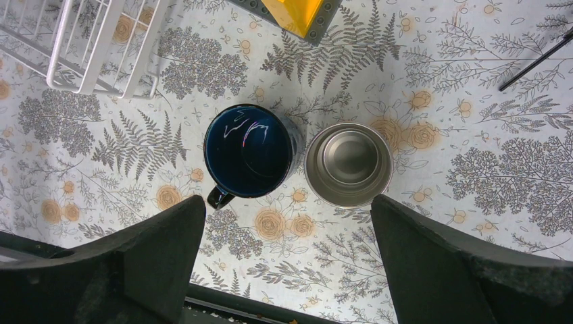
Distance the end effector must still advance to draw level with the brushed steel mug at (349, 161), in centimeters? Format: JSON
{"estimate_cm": 13.8}
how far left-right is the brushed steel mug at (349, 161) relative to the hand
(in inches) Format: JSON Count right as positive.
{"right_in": 2.7}
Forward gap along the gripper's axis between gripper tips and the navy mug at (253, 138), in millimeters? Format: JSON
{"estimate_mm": 169}
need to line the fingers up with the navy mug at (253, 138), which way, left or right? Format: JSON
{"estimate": "left"}
